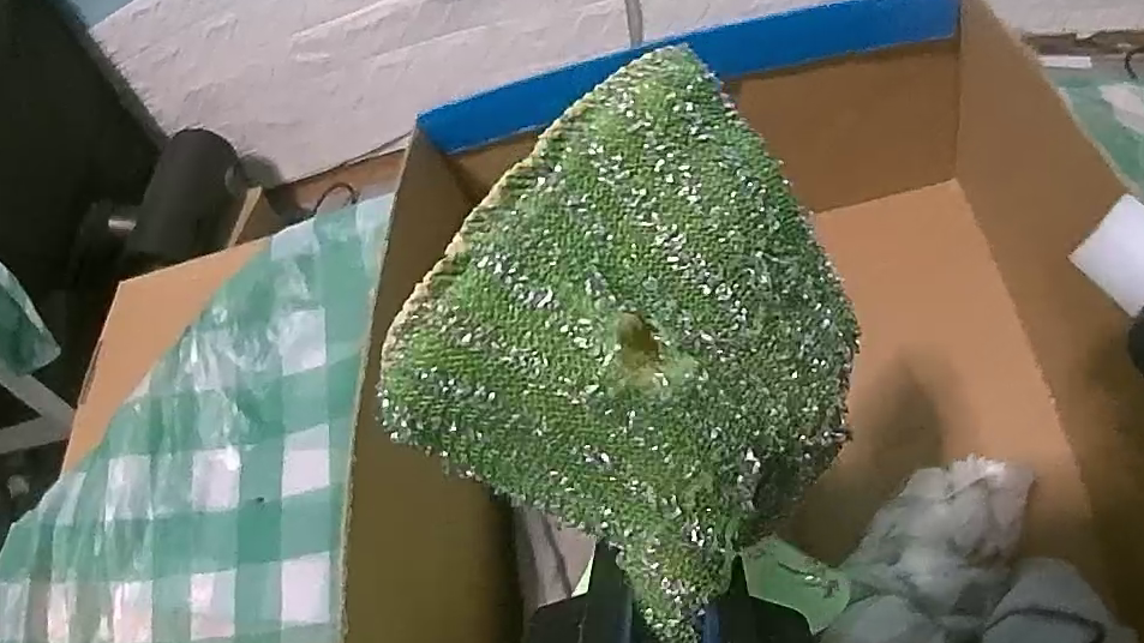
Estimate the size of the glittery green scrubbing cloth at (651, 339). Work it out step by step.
Real span: about 6.2 cm
Edges: (528, 503), (781, 168)
Apparent span = sqrt((781 - 528)^2 + (503 - 168)^2) = 420 px
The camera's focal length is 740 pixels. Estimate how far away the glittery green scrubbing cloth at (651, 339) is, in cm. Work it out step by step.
Depth = focal length * real span / apparent span = 740 * 6.2 / 420 = 10.9 cm
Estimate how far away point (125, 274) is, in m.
0.78
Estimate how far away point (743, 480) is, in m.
0.10
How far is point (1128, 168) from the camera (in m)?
0.31
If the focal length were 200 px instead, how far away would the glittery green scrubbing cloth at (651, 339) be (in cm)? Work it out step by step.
Depth = focal length * real span / apparent span = 200 * 6.2 / 420 = 3.0 cm
